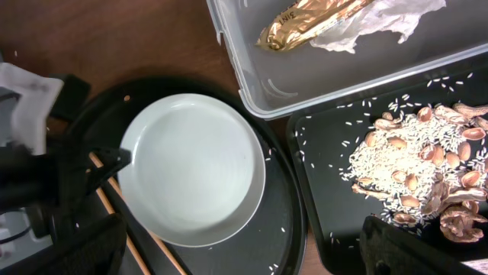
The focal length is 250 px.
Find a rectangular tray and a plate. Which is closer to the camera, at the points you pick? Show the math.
Rectangular tray: pixel (339, 208), depth: about 29.0 cm
Plate: pixel (194, 175), depth: about 32.1 cm
Depths: 29.0 < 32.1
Closer to the camera: rectangular tray
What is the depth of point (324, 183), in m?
0.291
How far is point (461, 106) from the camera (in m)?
0.255
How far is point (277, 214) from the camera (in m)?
0.303
